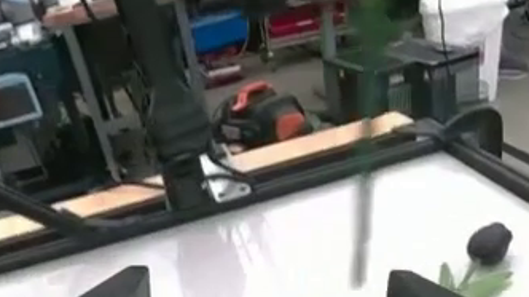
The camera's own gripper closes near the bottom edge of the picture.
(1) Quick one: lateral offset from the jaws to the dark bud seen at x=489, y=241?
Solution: 24.1 cm right
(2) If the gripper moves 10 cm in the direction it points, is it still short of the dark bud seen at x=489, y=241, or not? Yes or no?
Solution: yes
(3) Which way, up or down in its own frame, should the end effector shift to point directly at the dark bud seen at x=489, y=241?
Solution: down
